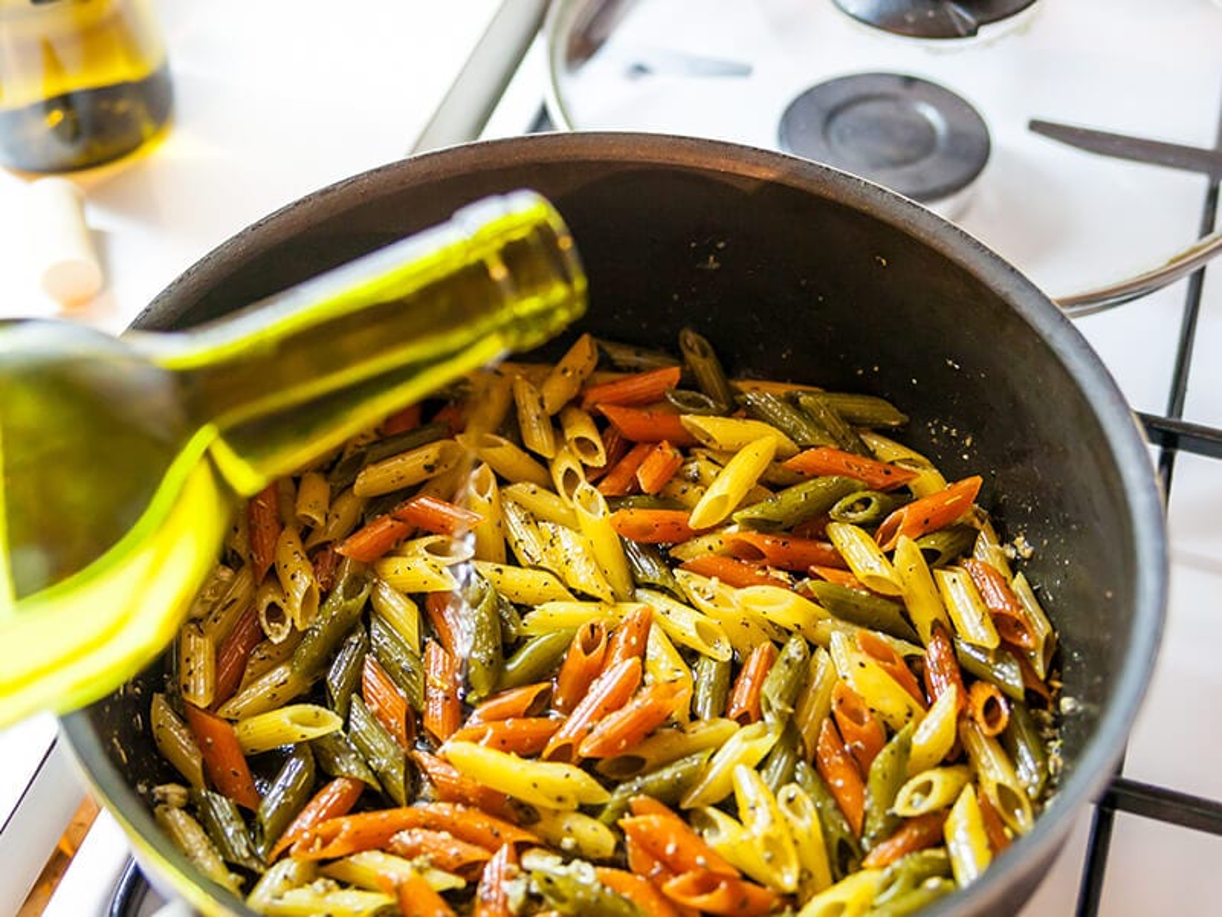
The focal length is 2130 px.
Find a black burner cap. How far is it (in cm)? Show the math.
Location: (889, 133)
Edges: (785, 110), (987, 153)
Span in the image = sqrt((987 - 785)**2 + (153 - 110)**2) = 207 px
True span ~ 6.1 cm
Depth = focal length * true span / span in the image = 2130 * 6.1 / 207 = 62.8 cm
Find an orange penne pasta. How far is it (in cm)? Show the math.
Location: (404, 821)
Edges: (294, 845), (532, 833)
Span in the image = sqrt((532 - 294)**2 + (845 - 833)**2) = 238 px
True span ~ 5.4 cm
Depth = focal length * true span / span in the image = 2130 * 5.4 / 238 = 48.3 cm
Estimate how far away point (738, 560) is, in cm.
54.3
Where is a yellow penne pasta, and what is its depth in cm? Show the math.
Location: (526, 777)
Edges: (442, 751), (607, 800)
Span in the image = sqrt((607 - 442)**2 + (800 - 751)**2) = 172 px
True span ~ 3.9 cm
Depth = focal length * true span / span in the image = 2130 * 3.9 / 172 = 48.3 cm
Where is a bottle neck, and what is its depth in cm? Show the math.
Location: (375, 336)
Edges: (194, 416), (570, 245)
Span in the image = sqrt((570 - 194)**2 + (416 - 245)**2) = 413 px
True span ~ 7.8 cm
Depth = focal length * true span / span in the image = 2130 * 7.8 / 413 = 40.2 cm
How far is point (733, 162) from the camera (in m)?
0.525
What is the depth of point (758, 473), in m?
0.544
